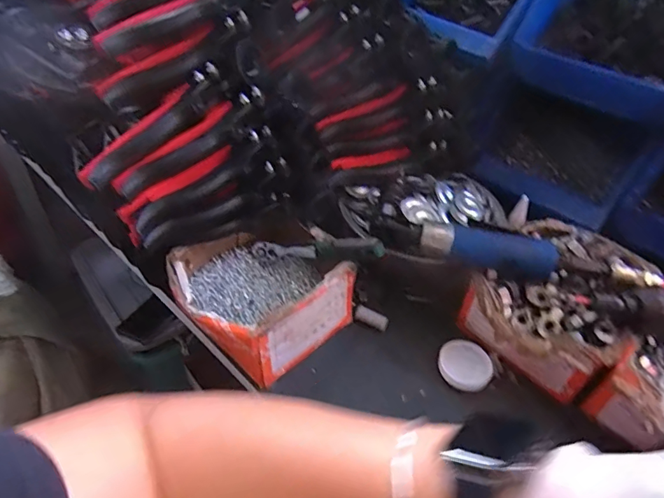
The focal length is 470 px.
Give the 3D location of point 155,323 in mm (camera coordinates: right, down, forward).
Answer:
(-313, 132, 824)

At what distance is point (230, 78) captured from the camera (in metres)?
0.437

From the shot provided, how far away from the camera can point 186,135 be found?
0.427m

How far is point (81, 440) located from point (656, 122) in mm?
603

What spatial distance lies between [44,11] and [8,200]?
92.1 centimetres

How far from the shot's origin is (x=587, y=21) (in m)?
0.537

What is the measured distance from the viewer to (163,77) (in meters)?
0.436

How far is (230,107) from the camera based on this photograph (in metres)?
0.442

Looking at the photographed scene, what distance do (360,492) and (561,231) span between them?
40.6 centimetres

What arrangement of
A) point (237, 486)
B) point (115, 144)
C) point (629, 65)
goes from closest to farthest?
point (237, 486)
point (115, 144)
point (629, 65)

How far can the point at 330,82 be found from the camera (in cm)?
51.1

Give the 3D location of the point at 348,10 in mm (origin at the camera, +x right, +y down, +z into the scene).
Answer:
(17, -252, 497)

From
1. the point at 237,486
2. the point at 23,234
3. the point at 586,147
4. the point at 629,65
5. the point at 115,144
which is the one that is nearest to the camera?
the point at 237,486

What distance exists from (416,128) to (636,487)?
1.436 ft

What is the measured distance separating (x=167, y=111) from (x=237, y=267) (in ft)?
0.565

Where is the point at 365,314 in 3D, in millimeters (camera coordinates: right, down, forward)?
(35, 68, 493)

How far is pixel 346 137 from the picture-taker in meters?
0.525

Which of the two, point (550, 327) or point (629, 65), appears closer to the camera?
point (550, 327)

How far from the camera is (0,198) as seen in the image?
43.97 inches

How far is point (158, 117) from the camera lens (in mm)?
421

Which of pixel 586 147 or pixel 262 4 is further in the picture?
pixel 586 147

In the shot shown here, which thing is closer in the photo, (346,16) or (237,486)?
(237,486)

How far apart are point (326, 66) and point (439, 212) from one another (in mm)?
198
